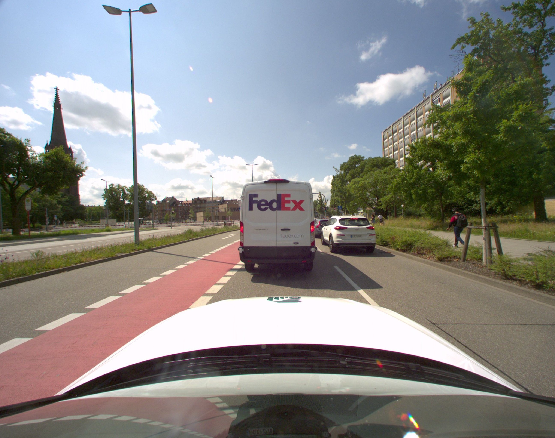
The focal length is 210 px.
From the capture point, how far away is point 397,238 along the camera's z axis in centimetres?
894

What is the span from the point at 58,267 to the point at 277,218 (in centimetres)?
676

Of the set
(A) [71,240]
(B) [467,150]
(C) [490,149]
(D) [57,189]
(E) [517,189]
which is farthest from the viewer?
(D) [57,189]

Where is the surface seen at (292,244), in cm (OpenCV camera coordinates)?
(29, 66, 521)

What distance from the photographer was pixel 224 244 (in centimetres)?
1226

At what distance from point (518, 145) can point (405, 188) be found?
12957 millimetres

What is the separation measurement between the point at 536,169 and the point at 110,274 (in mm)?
21199

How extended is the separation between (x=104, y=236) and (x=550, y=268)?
1176 inches

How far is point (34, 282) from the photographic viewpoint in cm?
519

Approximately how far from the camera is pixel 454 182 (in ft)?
19.5

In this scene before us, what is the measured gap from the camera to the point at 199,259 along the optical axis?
794cm

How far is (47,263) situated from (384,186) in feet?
120

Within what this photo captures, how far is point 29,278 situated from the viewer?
5318 millimetres

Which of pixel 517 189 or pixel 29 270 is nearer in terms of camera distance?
pixel 29 270

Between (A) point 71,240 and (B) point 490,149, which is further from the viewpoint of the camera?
(A) point 71,240

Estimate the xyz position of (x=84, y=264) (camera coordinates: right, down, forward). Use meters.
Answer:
(-6.42, 1.51, 6.76)

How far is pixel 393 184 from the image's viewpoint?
17839mm

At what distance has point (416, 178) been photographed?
16.8m

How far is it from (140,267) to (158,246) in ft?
15.3

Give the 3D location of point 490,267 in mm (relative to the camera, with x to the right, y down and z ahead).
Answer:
(4934, 1163, 4913)

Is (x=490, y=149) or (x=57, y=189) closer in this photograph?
(x=490, y=149)

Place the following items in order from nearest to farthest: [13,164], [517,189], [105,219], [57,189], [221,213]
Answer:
[517,189] → [13,164] → [57,189] → [105,219] → [221,213]

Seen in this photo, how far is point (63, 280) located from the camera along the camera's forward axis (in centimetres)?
534
